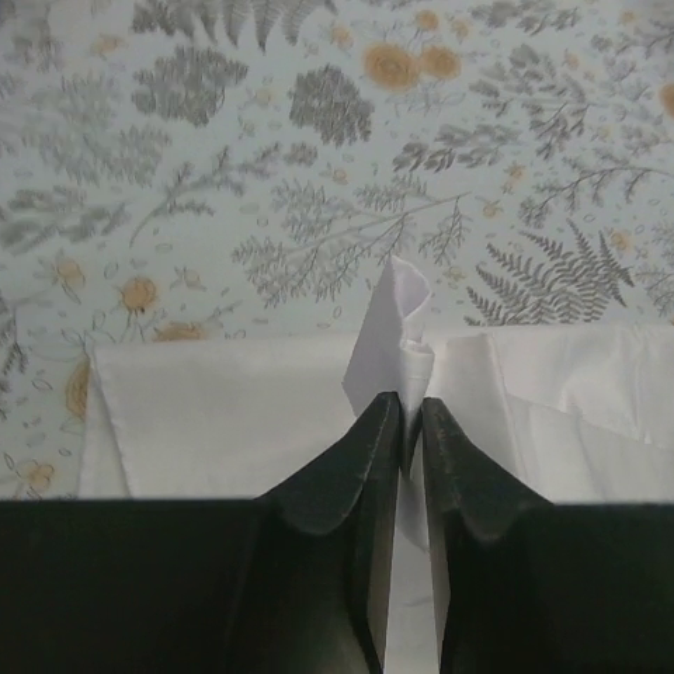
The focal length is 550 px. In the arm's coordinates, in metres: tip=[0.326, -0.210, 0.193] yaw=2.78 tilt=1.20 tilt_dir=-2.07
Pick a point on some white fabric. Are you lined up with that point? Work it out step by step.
White fabric: at (596, 413)
Where the gripper would land if lowered straight down: (409, 408)
Gap right in the image ≈ 0.179 m
Gap up in the image ≈ 0.035 m
Image right, in the arm's axes = (cos(yaw), sin(yaw)) = (cos(2.78), sin(2.78)) = (-0.935, 0.354)
Image up, in the arm's axes = (-sin(yaw), cos(yaw)) = (-0.354, -0.935)
Move = gap right · image right + gap up · image up = 0.179 · (-0.935, 0.354) + 0.035 · (-0.354, -0.935) = (-0.180, 0.031) m
Target = tip + move = (0.326, -0.210) + (-0.180, 0.031) = (0.146, -0.179) m
Distance to move = √((-0.180)² + 0.031²) = 0.183 m
Lined up (within 0.02 m)? 0.183 ≥ 0.02, so no
